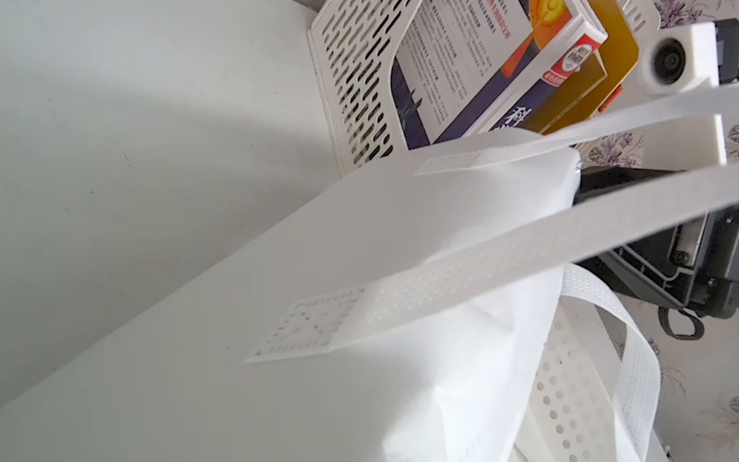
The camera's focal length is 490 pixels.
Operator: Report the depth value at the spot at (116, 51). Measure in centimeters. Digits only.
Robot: 41.9
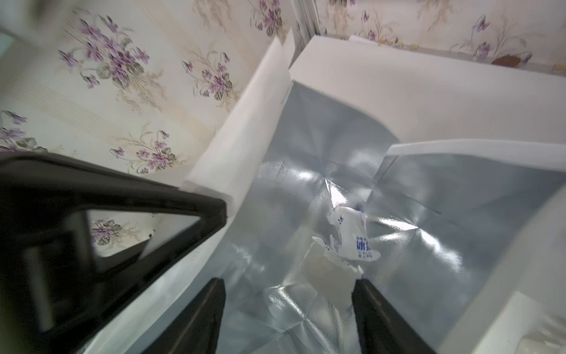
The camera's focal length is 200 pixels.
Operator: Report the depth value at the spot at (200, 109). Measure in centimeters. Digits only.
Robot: 51.0
